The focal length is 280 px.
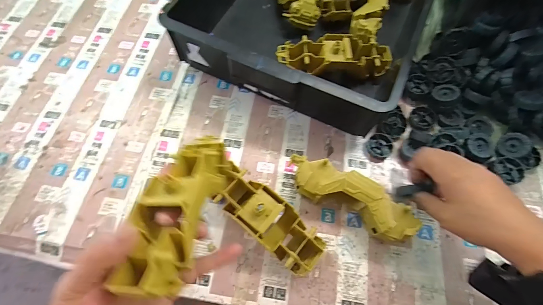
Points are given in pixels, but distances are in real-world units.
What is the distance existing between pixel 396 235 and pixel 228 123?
28.1 centimetres

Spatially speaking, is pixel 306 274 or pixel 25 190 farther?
pixel 25 190

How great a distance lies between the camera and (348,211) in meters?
0.384

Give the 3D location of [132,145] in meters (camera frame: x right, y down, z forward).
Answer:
(-0.208, -0.010, 0.421)

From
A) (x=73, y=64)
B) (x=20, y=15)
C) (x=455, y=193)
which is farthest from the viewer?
(x=20, y=15)

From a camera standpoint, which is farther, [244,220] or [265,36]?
[265,36]

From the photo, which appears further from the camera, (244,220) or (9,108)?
(9,108)

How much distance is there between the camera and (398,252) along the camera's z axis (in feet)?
1.192

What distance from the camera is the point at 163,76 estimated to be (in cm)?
47.4

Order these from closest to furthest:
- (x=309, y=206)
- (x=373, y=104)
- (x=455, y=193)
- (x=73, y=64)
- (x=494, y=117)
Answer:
1. (x=455, y=193)
2. (x=373, y=104)
3. (x=309, y=206)
4. (x=494, y=117)
5. (x=73, y=64)

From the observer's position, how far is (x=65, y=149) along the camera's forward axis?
1.385 ft

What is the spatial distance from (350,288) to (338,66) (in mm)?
315

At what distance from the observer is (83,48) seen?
510 millimetres

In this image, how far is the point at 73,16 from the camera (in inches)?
21.54

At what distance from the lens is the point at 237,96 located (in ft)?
1.516

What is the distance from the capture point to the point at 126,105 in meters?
0.452

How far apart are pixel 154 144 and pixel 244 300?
25.4 centimetres

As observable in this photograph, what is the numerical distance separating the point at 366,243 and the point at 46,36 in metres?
0.657

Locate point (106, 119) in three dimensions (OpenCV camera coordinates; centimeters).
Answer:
(-25.9, -5.3, 44.2)

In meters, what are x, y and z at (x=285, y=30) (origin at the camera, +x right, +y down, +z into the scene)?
(0.027, -0.234, 0.540)

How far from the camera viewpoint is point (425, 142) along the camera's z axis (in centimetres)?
39.4

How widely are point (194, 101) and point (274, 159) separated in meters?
0.164

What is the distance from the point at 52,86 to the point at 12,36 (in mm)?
167
